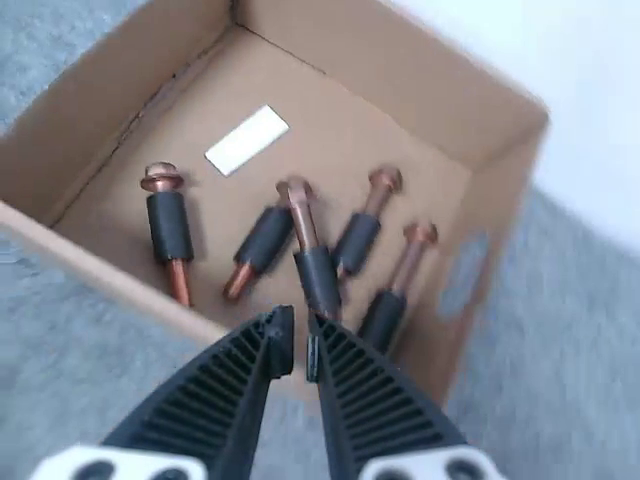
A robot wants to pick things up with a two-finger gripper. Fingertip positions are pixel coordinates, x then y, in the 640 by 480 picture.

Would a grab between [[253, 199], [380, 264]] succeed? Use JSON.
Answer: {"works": true}

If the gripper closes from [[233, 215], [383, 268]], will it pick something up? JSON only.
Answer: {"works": true}

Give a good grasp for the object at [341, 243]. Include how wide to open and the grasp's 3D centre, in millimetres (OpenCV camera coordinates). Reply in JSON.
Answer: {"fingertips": [[245, 199], [385, 265]], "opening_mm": 85, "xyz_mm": [-7, -4, 247]}

